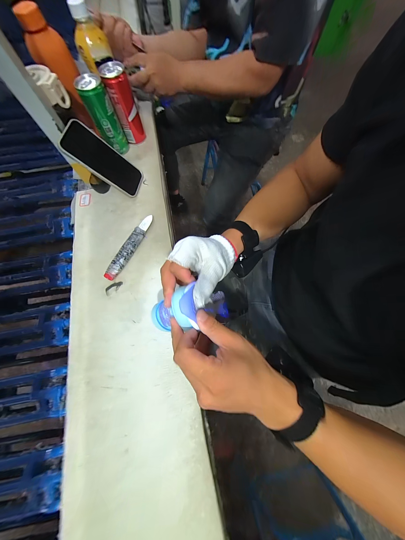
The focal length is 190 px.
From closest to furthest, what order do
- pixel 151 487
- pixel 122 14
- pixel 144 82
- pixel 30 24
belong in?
1. pixel 151 487
2. pixel 30 24
3. pixel 144 82
4. pixel 122 14

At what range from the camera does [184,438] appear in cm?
30.3

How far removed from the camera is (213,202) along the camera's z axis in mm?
679

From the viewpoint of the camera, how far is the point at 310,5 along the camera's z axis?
1.241 ft

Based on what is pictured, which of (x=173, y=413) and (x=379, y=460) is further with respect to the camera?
(x=173, y=413)

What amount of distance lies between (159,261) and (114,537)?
1.366 feet

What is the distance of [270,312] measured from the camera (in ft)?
1.43

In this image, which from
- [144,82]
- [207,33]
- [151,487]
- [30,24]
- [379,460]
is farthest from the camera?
[207,33]

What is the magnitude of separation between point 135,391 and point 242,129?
0.81 metres

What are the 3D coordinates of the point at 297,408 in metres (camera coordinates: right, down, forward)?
(0.107, 0.155, 0.208)

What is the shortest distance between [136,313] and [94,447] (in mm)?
216

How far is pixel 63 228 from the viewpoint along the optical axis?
50.9cm

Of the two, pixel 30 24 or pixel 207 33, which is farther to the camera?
pixel 207 33

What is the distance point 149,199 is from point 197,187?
0.98 m

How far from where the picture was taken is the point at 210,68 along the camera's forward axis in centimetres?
47.9

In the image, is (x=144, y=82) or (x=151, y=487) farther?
(x=144, y=82)

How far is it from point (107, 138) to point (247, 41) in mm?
445

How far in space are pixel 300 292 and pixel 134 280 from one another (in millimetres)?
316

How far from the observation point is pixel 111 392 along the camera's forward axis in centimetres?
32.5

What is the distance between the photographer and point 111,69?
390 mm

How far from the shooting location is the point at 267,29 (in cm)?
40.3

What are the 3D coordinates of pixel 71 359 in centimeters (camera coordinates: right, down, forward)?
(-24.5, 16.8, 34.9)

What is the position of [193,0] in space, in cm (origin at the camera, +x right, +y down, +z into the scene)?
(-2.6, -75.4, 51.9)
